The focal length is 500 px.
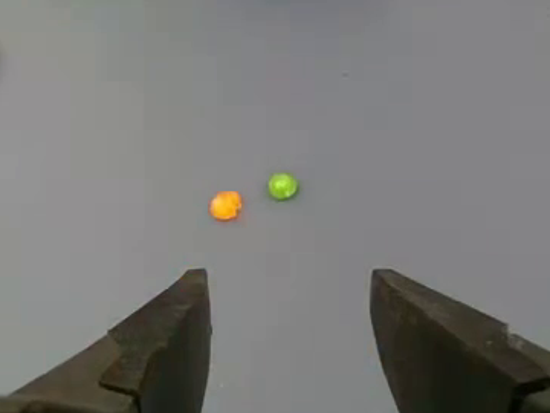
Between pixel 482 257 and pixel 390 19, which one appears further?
pixel 390 19

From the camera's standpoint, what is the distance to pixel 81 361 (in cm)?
6.5

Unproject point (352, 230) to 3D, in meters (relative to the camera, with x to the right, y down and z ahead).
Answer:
(0.038, 0.012, 0.246)

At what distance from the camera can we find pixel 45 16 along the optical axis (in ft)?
1.19

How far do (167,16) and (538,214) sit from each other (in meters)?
0.27

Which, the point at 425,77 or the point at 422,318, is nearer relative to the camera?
the point at 422,318

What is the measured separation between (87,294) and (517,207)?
214mm

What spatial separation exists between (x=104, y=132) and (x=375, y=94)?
16.2 centimetres

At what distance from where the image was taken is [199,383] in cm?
9.2

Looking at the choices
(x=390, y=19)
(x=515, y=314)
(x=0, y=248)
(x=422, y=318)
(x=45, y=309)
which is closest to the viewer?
(x=422, y=318)

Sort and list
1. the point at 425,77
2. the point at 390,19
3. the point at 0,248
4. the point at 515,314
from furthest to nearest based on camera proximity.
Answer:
the point at 390,19 → the point at 425,77 → the point at 0,248 → the point at 515,314

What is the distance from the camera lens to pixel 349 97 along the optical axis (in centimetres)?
29.2

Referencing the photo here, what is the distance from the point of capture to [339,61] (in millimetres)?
307

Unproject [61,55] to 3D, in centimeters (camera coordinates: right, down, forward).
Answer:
(-14.8, -10.5, 33.7)

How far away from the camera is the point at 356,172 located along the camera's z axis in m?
0.26

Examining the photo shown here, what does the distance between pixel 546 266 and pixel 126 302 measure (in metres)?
0.20

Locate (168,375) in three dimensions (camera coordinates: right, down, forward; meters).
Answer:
(-0.015, 0.025, 0.071)

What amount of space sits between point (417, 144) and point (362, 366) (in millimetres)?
122

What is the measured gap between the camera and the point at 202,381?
0.09 m

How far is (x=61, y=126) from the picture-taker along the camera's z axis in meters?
0.30

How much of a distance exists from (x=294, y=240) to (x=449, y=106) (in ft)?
0.39

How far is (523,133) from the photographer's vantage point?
0.27 metres

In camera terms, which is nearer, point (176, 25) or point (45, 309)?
point (45, 309)
